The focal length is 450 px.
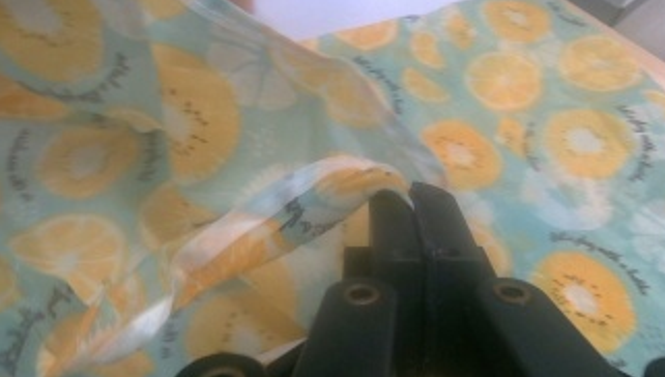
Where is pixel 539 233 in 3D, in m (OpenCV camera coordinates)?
(0.102, 0.022, 0.213)

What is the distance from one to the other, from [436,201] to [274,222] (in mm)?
38

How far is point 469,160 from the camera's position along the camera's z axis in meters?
0.238

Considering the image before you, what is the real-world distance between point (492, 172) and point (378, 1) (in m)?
0.166

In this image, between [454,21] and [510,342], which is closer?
[510,342]

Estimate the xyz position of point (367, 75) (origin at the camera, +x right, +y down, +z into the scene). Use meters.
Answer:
(0.021, -0.067, 0.268)

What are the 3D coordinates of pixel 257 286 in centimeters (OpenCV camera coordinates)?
(-2.9, 3.9, 18.1)

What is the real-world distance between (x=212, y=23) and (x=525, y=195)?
16.7cm

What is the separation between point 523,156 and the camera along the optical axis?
242mm

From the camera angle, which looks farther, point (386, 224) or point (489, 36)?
point (489, 36)

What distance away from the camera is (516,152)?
0.799 ft

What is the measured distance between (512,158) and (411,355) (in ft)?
0.625

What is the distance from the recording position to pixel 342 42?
27.5cm

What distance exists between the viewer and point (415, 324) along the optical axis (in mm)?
78

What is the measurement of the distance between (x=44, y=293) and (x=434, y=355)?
0.172 meters

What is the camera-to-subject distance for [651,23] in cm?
145.8

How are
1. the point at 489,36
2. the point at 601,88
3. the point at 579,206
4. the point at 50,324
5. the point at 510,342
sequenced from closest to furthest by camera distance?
the point at 510,342
the point at 50,324
the point at 579,206
the point at 601,88
the point at 489,36

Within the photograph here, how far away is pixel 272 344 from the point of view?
173mm

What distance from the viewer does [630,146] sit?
229mm

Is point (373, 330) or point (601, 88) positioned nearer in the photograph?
point (373, 330)

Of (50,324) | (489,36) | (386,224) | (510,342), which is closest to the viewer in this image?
(510,342)

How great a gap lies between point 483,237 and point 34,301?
192 mm

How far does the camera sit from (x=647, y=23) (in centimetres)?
145.6
